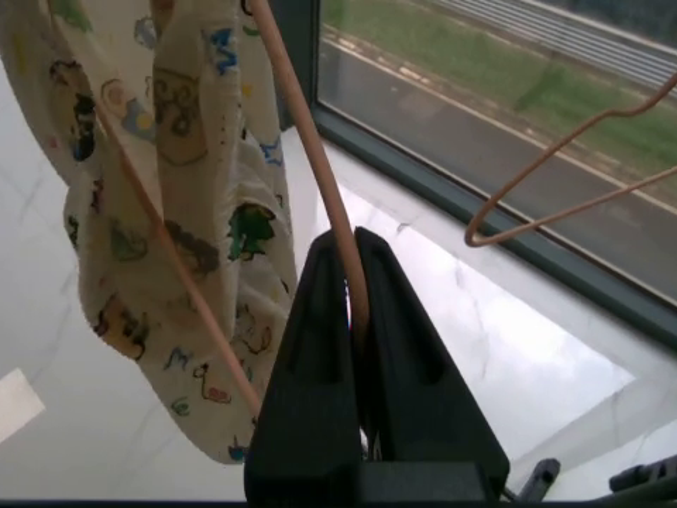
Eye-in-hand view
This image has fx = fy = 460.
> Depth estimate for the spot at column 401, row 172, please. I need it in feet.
5.1
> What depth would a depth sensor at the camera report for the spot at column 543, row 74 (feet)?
3.8
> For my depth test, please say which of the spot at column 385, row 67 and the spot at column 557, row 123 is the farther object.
spot at column 385, row 67
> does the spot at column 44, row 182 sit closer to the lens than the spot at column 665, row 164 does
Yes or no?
No.
